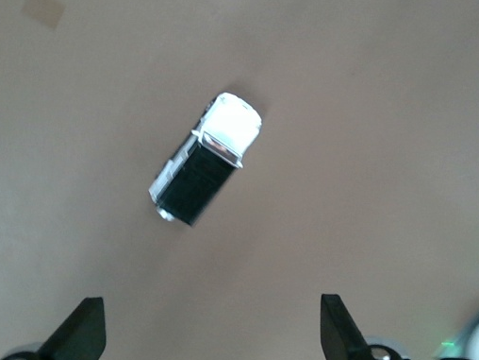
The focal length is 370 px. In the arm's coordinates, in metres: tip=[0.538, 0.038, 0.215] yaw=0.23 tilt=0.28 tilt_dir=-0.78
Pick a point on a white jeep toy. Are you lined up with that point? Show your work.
White jeep toy: pixel (206, 158)
Going straight down, the gripper lands at: (195, 169)
Offset right in the image ≈ 0.011 m
Offset up in the image ≈ 0.010 m
Image right, in the arm's axes = (cos(yaw), sin(yaw)) = (cos(0.23), sin(0.23)) = (0.974, 0.228)
Image up, in the arm's axes = (-sin(yaw), cos(yaw)) = (-0.228, 0.974)
Move = offset right × image right + offset up × image up = 0.011 × (0.974, 0.228) + 0.010 × (-0.228, 0.974) = (0.008, 0.012) m
New position = tip + move = (0.538, 0.038) + (0.008, 0.012) = (0.546, 0.050) m
Length of the move = √(0.008² + 0.012²) = 0.014 m
Lined up (within 0.02 m)? 0.014 < 0.02, so yes
